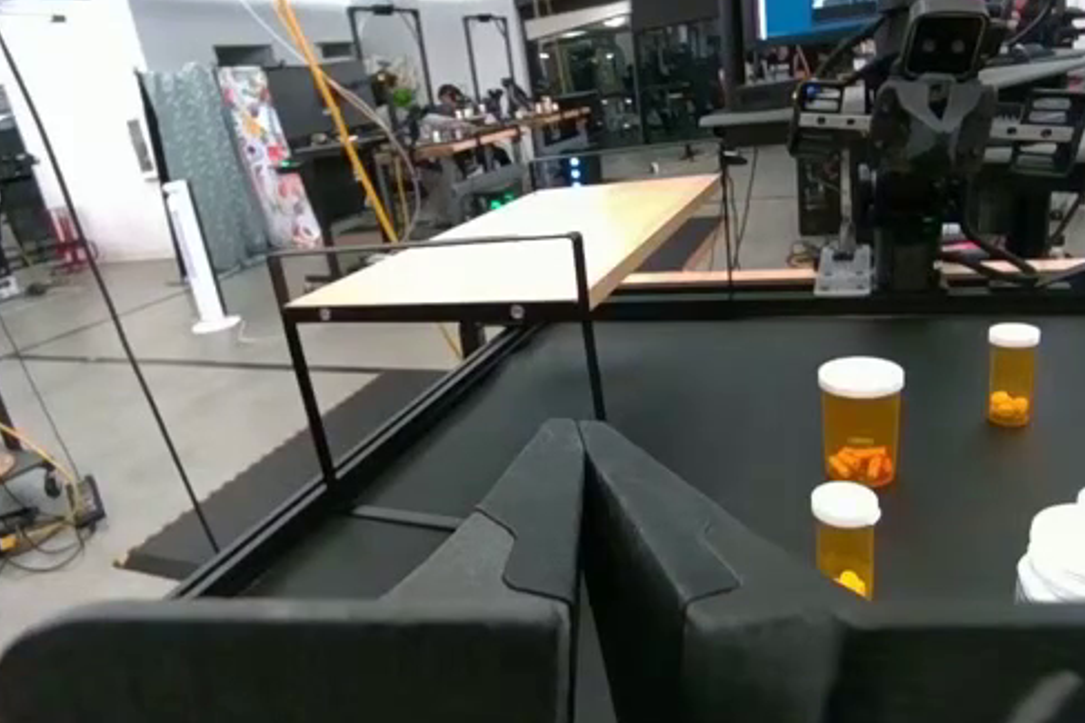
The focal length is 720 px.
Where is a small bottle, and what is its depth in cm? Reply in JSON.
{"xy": [843, 499], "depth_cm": 31.5}
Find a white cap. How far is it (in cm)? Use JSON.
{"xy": [852, 377], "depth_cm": 41.6}
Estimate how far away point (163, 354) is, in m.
4.208
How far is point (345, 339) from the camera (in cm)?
397.2
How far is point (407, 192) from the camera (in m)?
4.432
